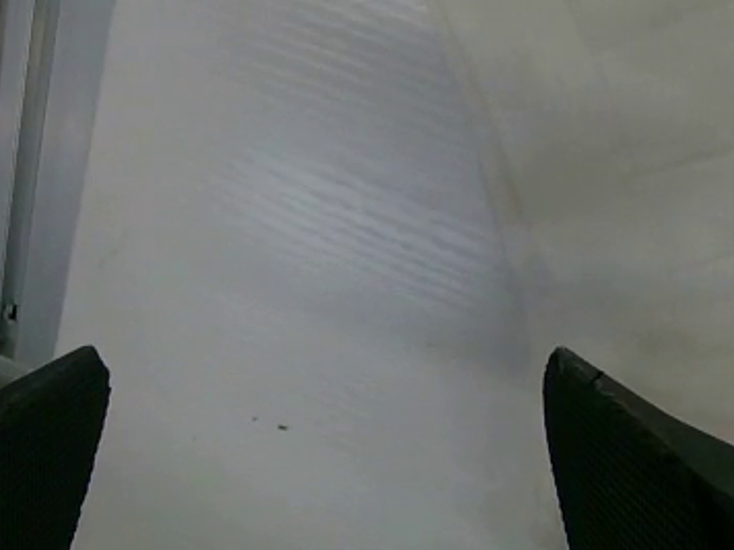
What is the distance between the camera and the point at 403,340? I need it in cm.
27.5 cm
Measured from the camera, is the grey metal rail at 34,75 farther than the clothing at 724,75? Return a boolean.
true
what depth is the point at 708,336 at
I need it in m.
0.252 m
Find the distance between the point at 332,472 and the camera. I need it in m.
0.306 m
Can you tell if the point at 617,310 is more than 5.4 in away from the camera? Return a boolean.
true
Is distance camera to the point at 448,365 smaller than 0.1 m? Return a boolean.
false
